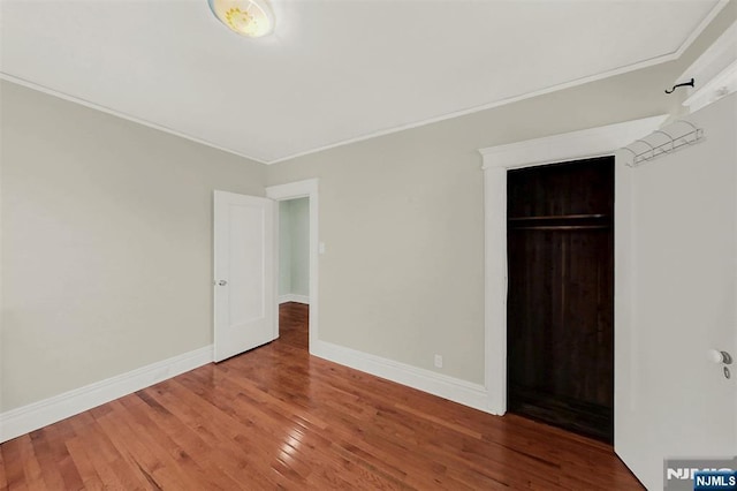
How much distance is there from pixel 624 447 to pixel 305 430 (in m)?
2.09

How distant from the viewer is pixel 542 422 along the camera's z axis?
2.01 m

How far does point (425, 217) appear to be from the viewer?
2.45 meters

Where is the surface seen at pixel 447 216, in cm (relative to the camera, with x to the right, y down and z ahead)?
(71, -26, 233)

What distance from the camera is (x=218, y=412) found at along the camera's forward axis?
6.94 feet

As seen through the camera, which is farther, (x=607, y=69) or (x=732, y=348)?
(x=607, y=69)

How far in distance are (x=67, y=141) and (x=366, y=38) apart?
252 cm

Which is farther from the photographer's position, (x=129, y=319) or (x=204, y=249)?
(x=204, y=249)

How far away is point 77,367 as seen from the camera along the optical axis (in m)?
2.13

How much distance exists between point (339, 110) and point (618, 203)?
7.09 feet

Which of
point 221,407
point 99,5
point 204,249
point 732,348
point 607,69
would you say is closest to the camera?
point 732,348

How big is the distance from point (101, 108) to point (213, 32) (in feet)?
5.54

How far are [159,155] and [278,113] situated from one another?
138 centimetres

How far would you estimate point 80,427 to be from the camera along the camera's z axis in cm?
197

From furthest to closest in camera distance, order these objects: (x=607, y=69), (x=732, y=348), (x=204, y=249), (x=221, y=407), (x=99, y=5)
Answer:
(x=204, y=249), (x=221, y=407), (x=607, y=69), (x=99, y=5), (x=732, y=348)

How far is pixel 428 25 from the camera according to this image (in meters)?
1.37

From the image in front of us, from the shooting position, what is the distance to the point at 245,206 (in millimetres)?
3309

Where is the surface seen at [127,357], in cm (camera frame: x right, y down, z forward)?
(-225, 105, 241)

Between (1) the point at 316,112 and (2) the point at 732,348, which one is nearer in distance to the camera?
(2) the point at 732,348

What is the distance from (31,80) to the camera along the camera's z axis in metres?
1.86

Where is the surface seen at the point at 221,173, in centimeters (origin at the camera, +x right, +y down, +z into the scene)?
(-180, -88, 316)

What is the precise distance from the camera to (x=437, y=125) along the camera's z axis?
2400 millimetres

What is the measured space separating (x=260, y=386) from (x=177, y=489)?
103cm
